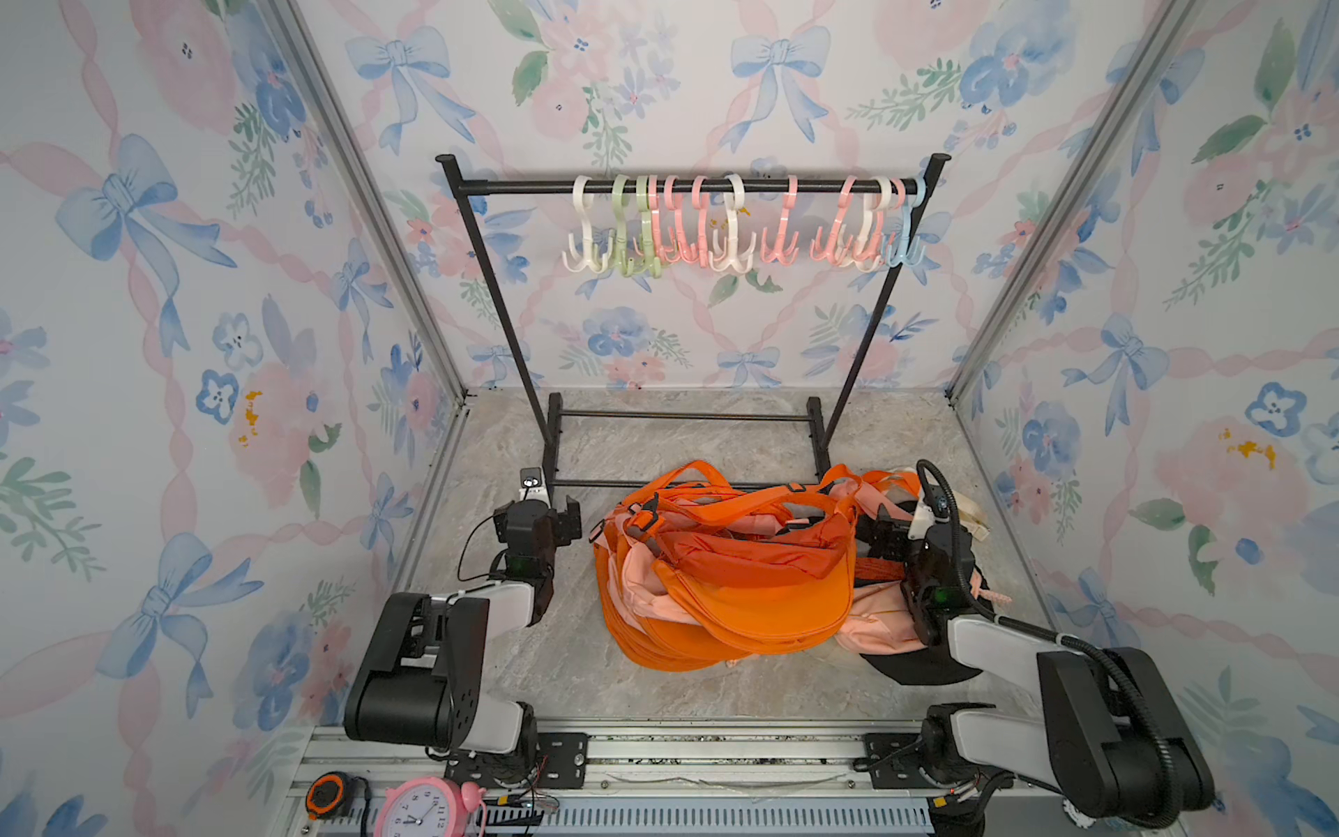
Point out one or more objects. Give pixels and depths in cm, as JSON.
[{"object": "orange sling bag", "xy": [646, 648], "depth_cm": 83.2}, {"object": "black metal garment rack", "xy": [586, 442], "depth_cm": 113.9}, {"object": "green plastic hook", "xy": [621, 187], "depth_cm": 66.5}, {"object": "white plastic hook left end", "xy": [593, 257], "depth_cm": 73.5}, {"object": "white plastic hook", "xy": [734, 190], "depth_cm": 66.5}]
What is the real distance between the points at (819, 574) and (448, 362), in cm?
93.6
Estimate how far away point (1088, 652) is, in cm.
47.8
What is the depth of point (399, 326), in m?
1.047
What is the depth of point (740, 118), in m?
0.833
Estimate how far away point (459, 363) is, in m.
1.213
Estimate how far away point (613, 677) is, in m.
0.835
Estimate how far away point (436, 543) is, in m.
0.996
